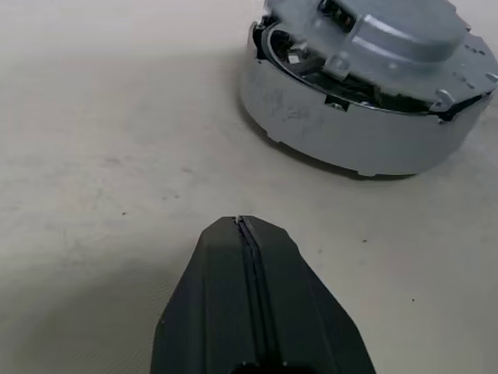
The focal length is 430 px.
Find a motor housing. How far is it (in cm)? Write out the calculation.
Location: (350, 127)
Edges: (249, 35), (488, 103)
Size in pixels = sqrt((488 - 249)**2 + (103 - 35)**2) = 248 px
Actual size ~ 8.5 cm
Distance from the camera = focal length * actual size / size in pixels = 430 * 8.5 / 248 = 14.7 cm
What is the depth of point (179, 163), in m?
0.143
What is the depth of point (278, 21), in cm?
14.7
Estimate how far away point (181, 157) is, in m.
0.145
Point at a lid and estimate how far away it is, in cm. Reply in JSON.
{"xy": [375, 15], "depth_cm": 13.2}
